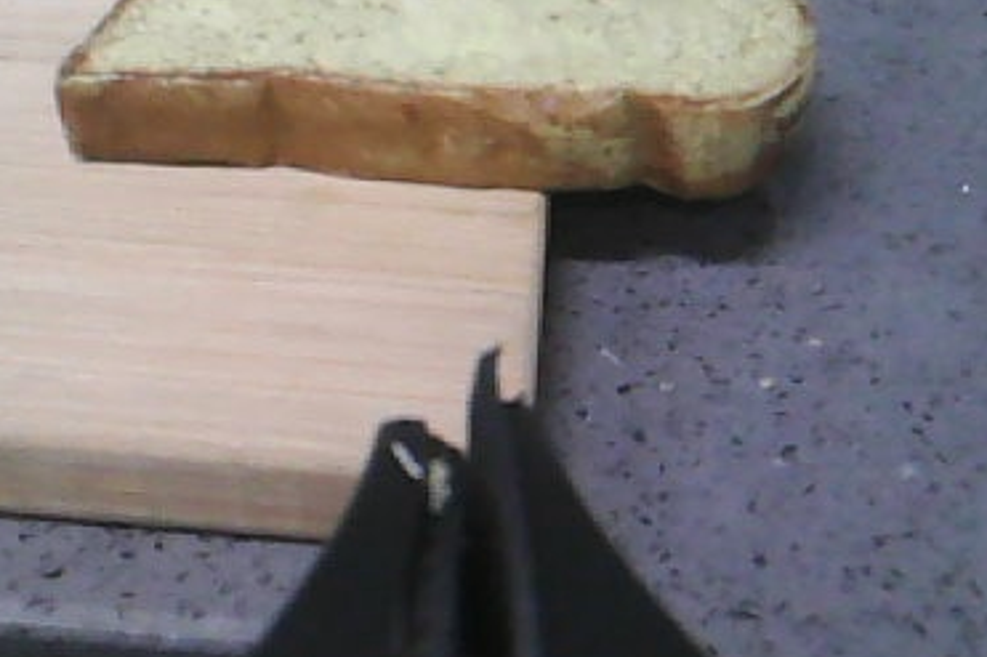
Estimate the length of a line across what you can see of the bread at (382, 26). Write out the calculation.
Actual size: about 14.2 cm
Endpoints: (112, 9), (813, 55)
Apparent size = sqrt((813 - 112)^2 + (55 - 9)^2) = 703 px
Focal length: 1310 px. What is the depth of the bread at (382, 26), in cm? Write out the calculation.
Depth = focal length * actual size / apparent size = 1310 * 14.2 / 703 = 26.5 cm
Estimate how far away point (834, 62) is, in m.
0.33
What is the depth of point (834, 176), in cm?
28.3
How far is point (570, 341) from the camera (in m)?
0.23
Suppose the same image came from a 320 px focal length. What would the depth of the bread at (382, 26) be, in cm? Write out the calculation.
Depth = focal length * actual size / apparent size = 320 * 14.2 / 703 = 6.5 cm
